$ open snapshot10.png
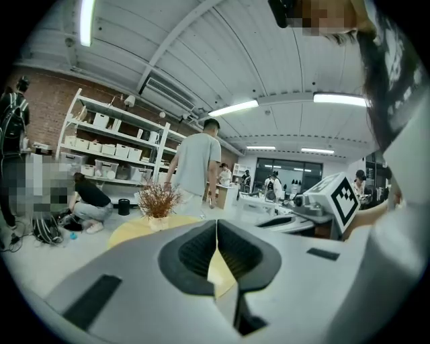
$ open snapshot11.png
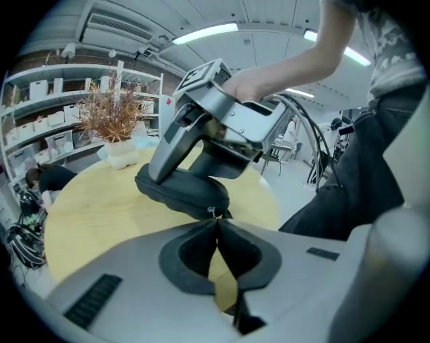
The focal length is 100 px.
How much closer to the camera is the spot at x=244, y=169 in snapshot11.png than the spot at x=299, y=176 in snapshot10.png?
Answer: 394 centimeters
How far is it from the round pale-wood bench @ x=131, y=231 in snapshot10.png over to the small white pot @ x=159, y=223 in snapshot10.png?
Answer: ~14 centimeters
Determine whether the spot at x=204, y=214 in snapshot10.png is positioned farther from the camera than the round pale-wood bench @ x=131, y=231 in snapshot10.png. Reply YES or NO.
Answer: YES
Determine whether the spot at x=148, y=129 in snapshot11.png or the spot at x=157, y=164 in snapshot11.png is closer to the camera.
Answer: the spot at x=157, y=164 in snapshot11.png
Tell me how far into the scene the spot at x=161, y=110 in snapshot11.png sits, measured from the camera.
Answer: ~202 centimeters
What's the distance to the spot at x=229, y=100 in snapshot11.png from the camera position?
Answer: ~11 centimeters
